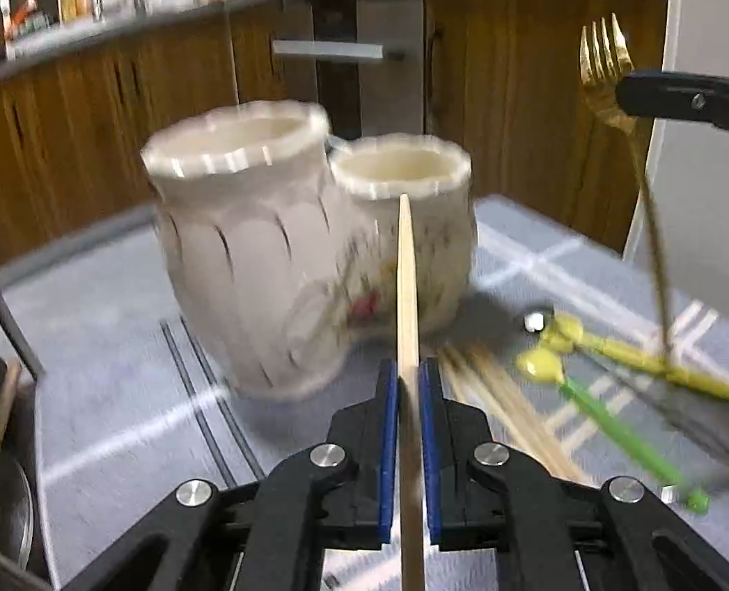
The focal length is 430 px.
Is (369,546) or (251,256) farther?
(251,256)

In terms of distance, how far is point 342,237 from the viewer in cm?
18.1

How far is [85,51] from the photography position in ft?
3.37

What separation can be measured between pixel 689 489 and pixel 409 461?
0.15m

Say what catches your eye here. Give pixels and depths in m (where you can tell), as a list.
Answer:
- yellow spoon (632,357): 0.215 m
- grey cloth-covered table (131,370): 0.238 m
- fork (606,70)
- green spoon (606,426): 0.186 m
- cream two-mouthed ceramic holder (270,258): 0.166 m
- wooden chopstick (408,287): 0.147 m

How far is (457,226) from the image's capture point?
21.3cm

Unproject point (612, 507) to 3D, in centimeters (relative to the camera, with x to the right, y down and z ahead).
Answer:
(4.3, 3.9, 6.0)

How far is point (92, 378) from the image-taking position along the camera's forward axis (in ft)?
0.76

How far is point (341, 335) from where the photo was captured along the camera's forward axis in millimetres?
211

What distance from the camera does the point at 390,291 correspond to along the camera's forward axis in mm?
222

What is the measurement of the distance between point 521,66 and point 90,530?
0.63 metres

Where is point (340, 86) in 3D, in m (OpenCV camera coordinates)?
(-0.061, -0.455, 0.860)

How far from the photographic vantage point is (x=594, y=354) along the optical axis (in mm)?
227

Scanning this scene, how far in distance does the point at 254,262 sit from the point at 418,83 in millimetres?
618

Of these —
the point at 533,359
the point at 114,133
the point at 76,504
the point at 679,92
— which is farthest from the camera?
the point at 114,133

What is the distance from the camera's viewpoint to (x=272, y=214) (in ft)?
0.52

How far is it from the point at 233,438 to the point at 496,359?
14.8 centimetres

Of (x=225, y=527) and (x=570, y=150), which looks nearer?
(x=225, y=527)
